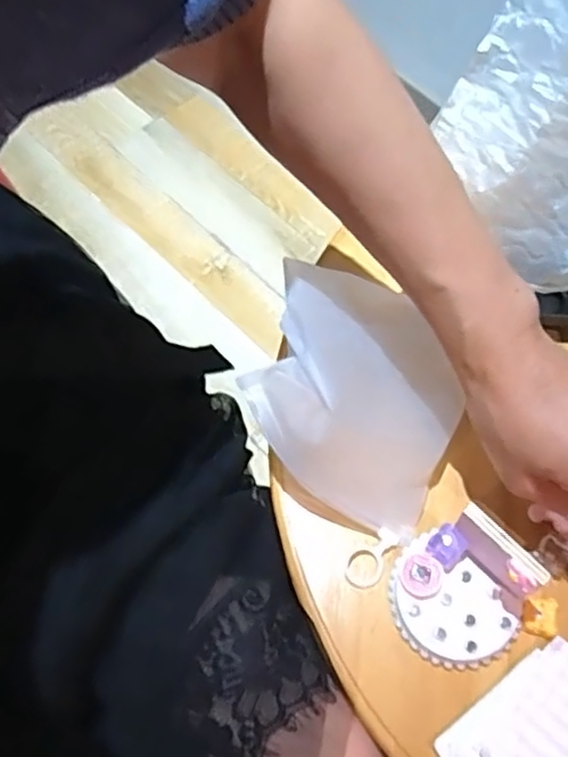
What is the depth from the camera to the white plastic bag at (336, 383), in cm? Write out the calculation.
Edges: (403, 295), (318, 501)
Physical span across the view ~ 13.6 cm
Apparent span = sqrt((403 - 318)**2 + (501 - 295)**2) = 223 px
Focal length ~ 690 px
Distance from the camera = focal length * physical span / apparent span = 690 * 13.6 / 223 = 42.1 cm
